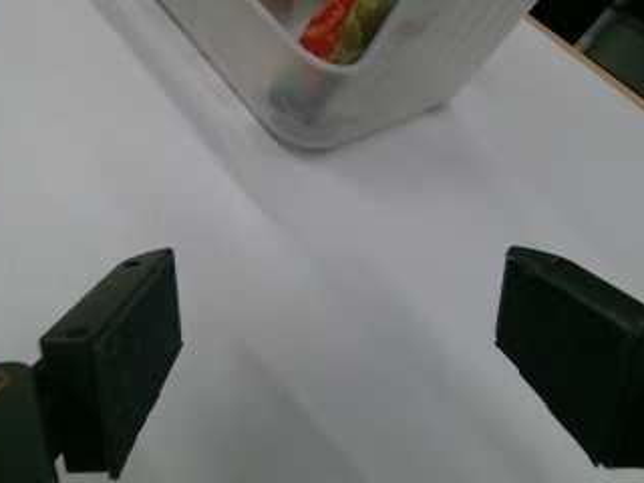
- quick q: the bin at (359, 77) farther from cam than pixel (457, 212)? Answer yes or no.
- No.
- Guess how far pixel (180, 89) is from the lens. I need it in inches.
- It's roughly 7.8 in from the lens.
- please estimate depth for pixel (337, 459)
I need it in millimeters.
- 135 mm, roughly.
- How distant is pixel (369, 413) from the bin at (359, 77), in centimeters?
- I'd say 11.7 cm.
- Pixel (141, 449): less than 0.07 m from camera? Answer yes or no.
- No.
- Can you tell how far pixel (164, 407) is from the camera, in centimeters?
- It's roughly 12.7 cm from the lens.
